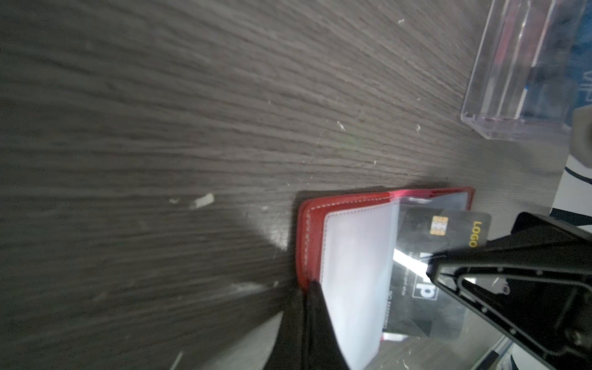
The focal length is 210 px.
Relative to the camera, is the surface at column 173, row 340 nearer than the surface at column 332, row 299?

yes

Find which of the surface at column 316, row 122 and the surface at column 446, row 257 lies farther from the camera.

the surface at column 446, row 257

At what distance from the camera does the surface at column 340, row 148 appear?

9 cm

